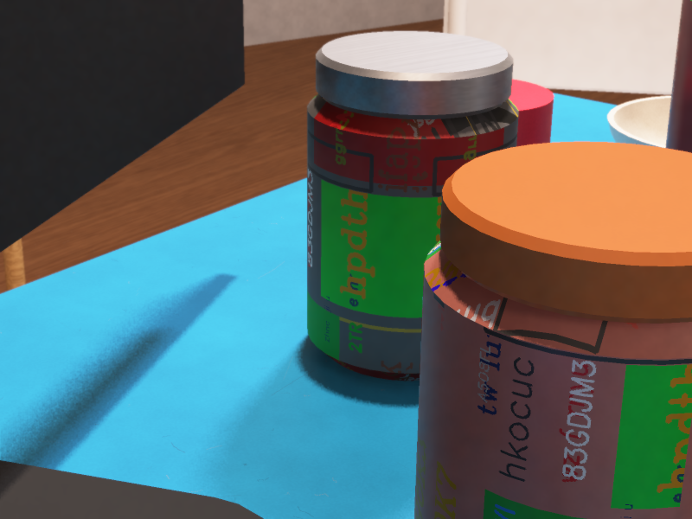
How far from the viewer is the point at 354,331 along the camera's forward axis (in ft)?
1.394

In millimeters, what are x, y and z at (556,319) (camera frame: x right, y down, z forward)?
(42, 12, 247)

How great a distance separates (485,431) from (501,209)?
4.6 centimetres

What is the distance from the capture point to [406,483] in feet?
1.222

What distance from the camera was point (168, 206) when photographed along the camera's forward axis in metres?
2.891

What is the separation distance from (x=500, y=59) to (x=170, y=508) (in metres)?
0.180

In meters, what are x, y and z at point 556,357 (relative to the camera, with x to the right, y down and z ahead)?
(0.041, 0.019, 0.245)

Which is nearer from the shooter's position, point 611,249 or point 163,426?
point 611,249

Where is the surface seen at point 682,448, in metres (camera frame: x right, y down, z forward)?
(0.067, 0.038, 0.249)

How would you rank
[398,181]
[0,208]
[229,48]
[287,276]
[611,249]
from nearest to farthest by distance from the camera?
[611,249] < [0,208] < [398,181] < [229,48] < [287,276]

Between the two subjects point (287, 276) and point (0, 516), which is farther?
point (287, 276)

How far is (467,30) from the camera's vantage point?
183.3 centimetres

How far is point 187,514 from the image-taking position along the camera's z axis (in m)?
0.339

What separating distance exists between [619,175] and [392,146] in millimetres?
125

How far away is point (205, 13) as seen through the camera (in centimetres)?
44.5

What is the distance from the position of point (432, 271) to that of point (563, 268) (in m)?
0.042

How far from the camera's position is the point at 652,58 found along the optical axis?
5.918ft

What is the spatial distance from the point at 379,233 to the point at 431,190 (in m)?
0.022

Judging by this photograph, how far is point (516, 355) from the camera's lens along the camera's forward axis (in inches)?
9.81

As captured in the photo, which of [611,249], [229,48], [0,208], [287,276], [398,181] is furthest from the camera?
[287,276]

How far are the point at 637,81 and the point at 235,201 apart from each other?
130.4cm

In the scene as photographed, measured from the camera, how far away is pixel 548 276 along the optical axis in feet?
0.798

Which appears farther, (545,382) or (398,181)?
(398,181)
